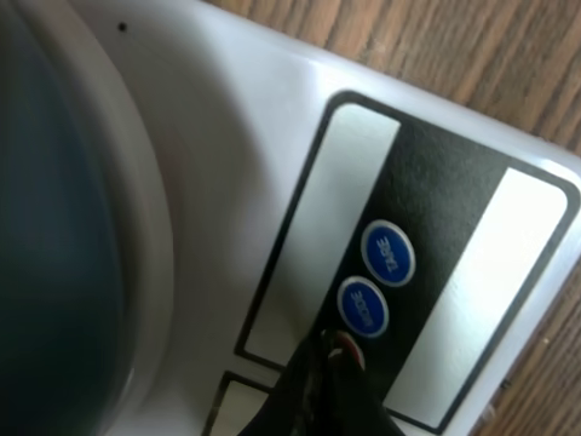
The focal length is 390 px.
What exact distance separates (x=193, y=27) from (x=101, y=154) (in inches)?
1.37

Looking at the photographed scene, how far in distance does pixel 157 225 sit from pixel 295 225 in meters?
0.029

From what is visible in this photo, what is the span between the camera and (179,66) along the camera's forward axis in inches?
3.47

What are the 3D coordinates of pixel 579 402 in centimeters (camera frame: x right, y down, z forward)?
(7.6, 4.9, 9.5)

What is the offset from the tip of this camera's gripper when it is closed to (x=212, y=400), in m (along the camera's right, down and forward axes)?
(-0.029, 0.014, 0.010)

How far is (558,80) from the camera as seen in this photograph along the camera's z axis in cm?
8.3

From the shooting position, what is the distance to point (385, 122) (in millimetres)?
79

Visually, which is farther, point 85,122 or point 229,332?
point 229,332

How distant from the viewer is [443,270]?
83mm

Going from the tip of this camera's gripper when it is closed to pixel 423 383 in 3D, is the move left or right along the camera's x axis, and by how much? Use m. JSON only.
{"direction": "right", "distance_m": 0.023}

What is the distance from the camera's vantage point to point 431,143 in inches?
3.06

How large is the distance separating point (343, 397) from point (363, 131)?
1.99 inches

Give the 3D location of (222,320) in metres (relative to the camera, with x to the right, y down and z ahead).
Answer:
(-0.016, 0.025, 0.099)

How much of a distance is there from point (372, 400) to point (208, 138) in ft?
0.206

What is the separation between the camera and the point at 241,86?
85 millimetres

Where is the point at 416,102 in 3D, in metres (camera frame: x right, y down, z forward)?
(0.025, -0.023, 0.077)

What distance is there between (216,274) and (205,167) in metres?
0.025

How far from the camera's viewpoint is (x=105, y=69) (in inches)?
3.20

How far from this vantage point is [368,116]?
7.9 cm

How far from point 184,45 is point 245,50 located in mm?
14

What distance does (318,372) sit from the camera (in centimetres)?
8.2

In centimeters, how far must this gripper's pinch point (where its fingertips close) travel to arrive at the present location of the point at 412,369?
2.1
